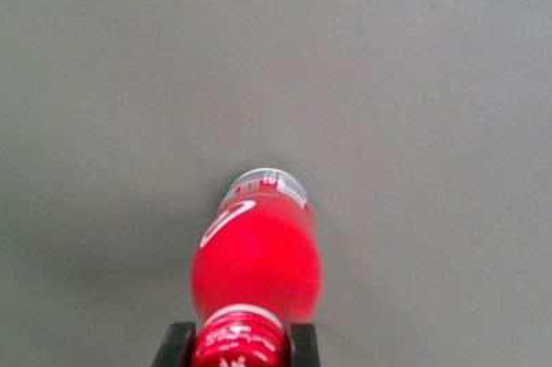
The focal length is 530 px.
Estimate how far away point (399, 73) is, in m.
0.32
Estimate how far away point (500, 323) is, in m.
0.35
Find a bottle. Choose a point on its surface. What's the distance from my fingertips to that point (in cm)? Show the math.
Where the fingertips would meet: at (235, 353), depth: about 15.5 cm
Bottle: at (257, 262), depth: about 18.0 cm
Ahead = object depth - fingertip depth = 18.0 - 15.5 = 2.5 cm
Right of the fingertips: about 0.6 cm
Down from the fingertips: about -2.2 cm
Straight-line distance = sqrt(ahead^2 + right^2 + down^2) = sqrt(2.5^2 + 0.6^2 + (-2.2)^2) = 3.4 cm
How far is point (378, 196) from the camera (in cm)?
33.5
